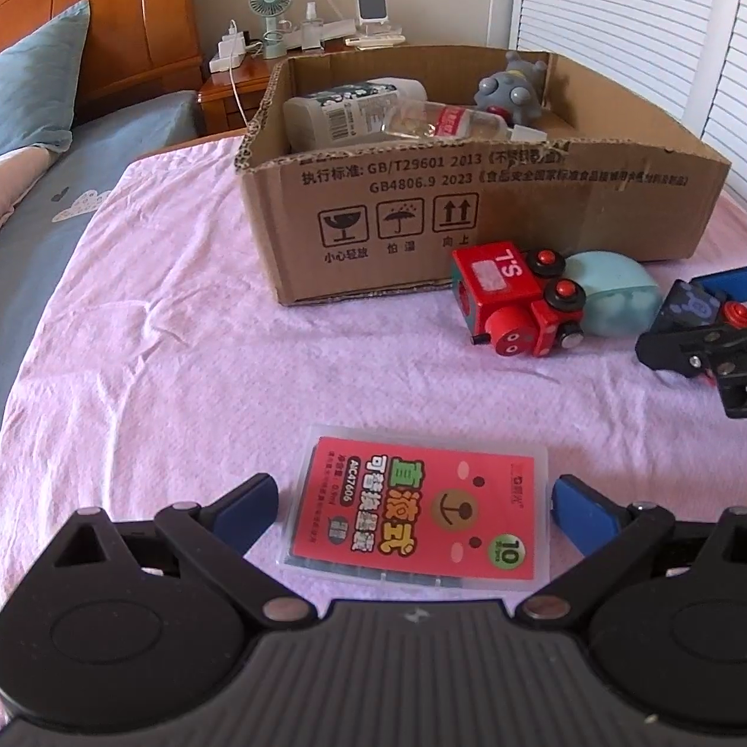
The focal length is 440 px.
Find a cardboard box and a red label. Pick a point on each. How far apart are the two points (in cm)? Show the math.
Cardboard box: at (373, 218), depth ≈ 17.7 cm
Red label: at (383, 507), depth ≈ 14.1 cm
Offset across the image ≈ 10.9 cm
Depth offset = 17.7 − 14.1 = 3.6 cm
Total distance = √(offset across the image² + depth offset²) = √(10.9² + 3.6²) = 11.5 cm
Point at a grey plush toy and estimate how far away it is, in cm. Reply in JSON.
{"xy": [508, 94], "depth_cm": 30.1}
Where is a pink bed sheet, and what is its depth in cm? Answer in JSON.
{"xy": [165, 381], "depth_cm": 18.2}
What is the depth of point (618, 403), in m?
0.177
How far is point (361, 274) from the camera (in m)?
0.201
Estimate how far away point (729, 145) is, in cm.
44.8
